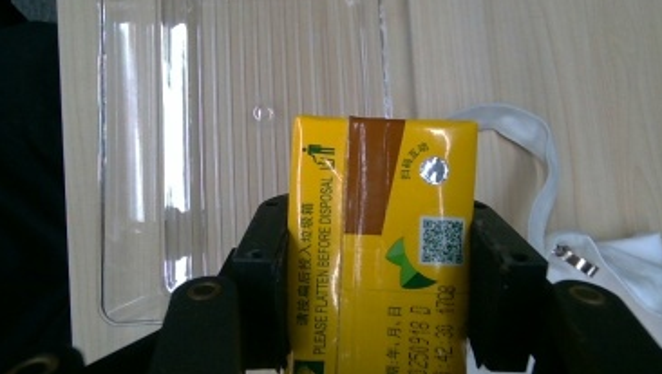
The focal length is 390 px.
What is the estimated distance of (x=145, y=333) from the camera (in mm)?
268

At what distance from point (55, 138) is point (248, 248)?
0.329 meters

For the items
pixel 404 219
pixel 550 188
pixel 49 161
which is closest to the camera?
pixel 404 219

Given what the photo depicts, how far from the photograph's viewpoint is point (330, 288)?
0.264 feet

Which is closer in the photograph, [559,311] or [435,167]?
[559,311]

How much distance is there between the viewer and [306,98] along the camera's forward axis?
29.0cm

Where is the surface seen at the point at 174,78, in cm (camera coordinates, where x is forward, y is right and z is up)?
(28.9, -11.4, 7.9)

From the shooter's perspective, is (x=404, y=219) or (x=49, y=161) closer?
(x=404, y=219)

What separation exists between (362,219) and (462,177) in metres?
0.023

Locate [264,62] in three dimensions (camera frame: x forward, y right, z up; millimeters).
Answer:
(292, -49, 92)

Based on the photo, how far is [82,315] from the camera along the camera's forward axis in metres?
0.267

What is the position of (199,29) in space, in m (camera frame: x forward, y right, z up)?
(0.293, -0.097, 0.117)

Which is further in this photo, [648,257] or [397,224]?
[648,257]

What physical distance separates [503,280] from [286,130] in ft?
0.769

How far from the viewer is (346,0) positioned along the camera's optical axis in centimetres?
30.0

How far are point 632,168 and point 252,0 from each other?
313 mm

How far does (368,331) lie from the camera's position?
0.079 metres

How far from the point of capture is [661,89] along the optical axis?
302mm

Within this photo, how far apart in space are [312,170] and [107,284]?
0.251 meters

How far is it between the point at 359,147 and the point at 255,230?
0.091 feet

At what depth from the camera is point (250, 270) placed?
0.232ft

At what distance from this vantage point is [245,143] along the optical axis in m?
0.285

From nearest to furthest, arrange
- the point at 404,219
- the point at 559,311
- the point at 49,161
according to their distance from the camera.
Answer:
the point at 559,311
the point at 404,219
the point at 49,161
